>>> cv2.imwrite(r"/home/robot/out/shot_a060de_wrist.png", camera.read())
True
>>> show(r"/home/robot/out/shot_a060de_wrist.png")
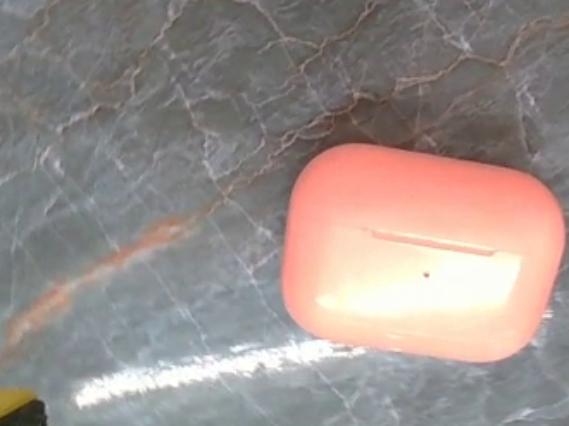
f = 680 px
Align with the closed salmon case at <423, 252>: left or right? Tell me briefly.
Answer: Should be right.
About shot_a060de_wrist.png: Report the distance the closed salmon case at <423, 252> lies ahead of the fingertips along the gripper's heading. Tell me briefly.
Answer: 5 centimetres.
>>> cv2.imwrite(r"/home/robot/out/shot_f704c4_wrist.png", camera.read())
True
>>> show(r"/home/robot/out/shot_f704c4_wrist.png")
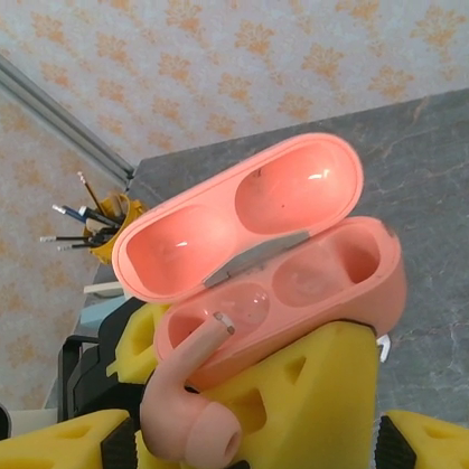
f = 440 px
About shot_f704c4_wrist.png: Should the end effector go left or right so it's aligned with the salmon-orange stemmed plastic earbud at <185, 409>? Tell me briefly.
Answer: That's left.
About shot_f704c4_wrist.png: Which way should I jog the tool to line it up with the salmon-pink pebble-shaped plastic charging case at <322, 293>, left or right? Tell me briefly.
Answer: Right, I think.
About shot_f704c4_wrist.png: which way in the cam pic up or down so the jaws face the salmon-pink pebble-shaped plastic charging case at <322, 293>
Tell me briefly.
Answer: Head up to aim at the salmon-pink pebble-shaped plastic charging case at <322, 293>.
